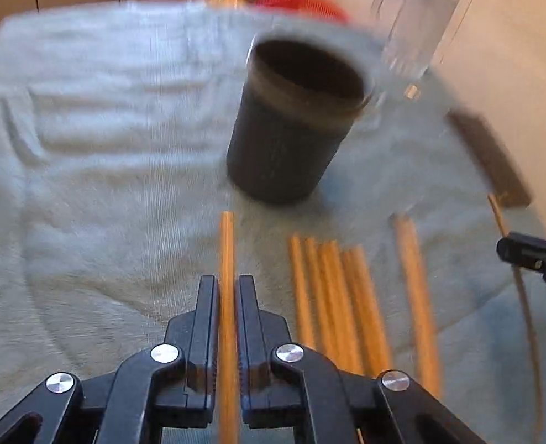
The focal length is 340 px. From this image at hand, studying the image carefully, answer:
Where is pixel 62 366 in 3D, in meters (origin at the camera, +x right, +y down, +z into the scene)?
(-0.114, 0.084, 0.151)

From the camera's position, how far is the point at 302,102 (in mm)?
175

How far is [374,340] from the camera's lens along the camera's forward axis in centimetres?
20.8

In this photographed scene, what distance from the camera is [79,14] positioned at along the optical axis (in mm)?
356

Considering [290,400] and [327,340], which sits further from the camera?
[327,340]

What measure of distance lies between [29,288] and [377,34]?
597mm

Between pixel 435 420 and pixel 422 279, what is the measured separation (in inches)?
8.56

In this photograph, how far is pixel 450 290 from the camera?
0.832 feet

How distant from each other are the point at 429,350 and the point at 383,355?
1.73 inches

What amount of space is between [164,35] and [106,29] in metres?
0.080

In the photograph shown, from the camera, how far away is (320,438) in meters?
0.051

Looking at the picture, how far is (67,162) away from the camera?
8.79 inches

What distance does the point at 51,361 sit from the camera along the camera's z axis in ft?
0.491

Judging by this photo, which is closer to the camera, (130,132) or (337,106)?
(337,106)

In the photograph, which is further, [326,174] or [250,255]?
[326,174]

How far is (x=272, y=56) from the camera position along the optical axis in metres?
0.205

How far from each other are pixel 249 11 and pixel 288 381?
0.526 metres

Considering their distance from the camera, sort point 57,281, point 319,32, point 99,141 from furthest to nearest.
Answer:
point 319,32 → point 99,141 → point 57,281

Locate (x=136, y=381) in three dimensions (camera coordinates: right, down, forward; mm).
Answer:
(-27, 34, 61)

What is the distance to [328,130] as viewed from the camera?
0.192m

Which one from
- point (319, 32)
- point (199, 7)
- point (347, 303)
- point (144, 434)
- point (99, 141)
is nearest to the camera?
point (144, 434)

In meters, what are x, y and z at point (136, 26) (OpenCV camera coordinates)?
(-0.170, -0.253, 0.361)

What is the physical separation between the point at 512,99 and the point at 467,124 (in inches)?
7.26
